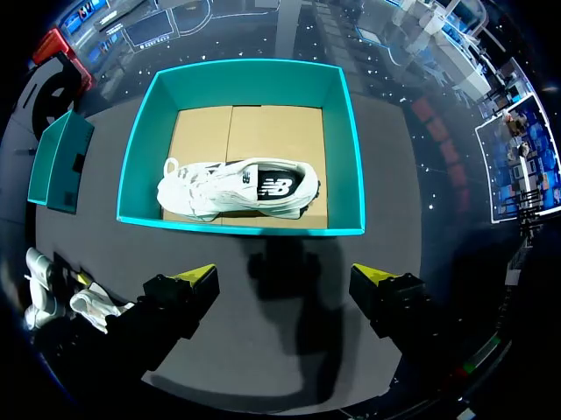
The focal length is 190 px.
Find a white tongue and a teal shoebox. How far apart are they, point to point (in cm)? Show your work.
White tongue: pixel (246, 184), depth ≈ 25.6 cm
Teal shoebox: pixel (229, 82), depth ≈ 31.0 cm
Difference in the image plane ≈ 22.5 cm
Depth difference = 31.0 - 25.6 = 5.4 cm
Distance = √(difference in the image plane² + depth difference²) = √(22.5² + 5.4²) = 23.1 cm
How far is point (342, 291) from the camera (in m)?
0.350
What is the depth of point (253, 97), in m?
0.361
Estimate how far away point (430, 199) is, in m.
0.410
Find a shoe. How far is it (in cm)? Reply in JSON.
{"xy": [275, 187], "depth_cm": 31.4}
